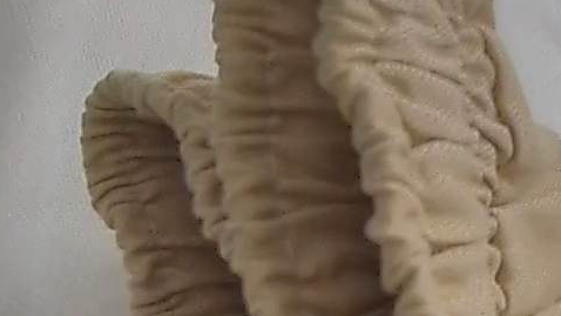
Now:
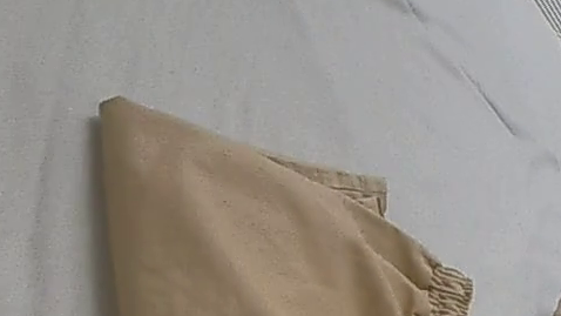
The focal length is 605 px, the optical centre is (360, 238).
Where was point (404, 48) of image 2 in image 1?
out of view
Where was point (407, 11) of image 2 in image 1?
out of view
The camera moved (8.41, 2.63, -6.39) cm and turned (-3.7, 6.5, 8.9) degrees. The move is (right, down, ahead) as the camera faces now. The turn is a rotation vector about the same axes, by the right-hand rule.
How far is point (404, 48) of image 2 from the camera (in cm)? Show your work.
Match in image 1: out of view, so can't triangulate
Depth by eye ~ 59.0 cm
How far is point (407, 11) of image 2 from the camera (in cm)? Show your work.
Match in image 1: out of view, so can't triangulate
Depth by eye ~ 62.8 cm
